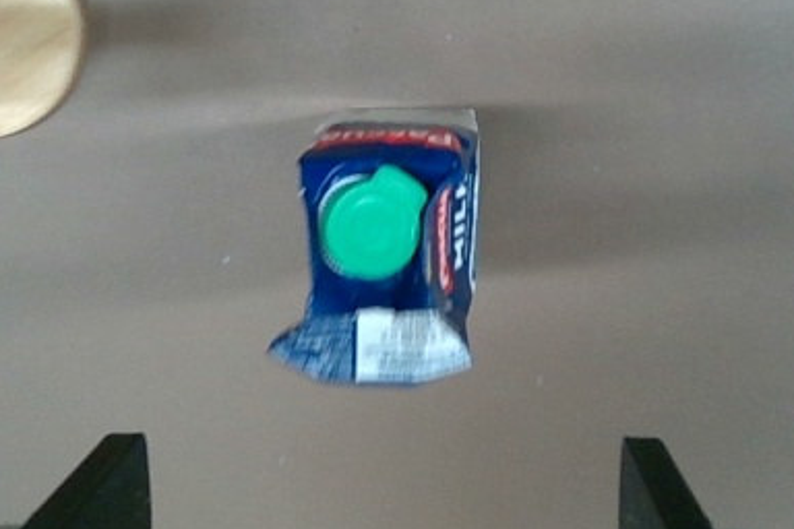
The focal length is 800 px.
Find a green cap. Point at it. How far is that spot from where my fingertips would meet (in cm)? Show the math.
Where the fingertips would meet: at (384, 485), depth ≈ 16.4 cm
Green cap: at (371, 215), depth ≈ 25.1 cm
Forward = object depth - fingertip depth = 25.1 - 16.4 = 8.7 cm
Right of the fingertips ≈ -0.9 cm
Down from the fingertips ≈ -5.2 cm
Total distance = √(forward² + right² + down²) = √(8.7² + (-0.9)² + (-5.2)²) = 10.2 cm
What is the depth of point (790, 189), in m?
0.449
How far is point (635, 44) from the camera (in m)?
0.434
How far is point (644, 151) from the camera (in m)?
0.445
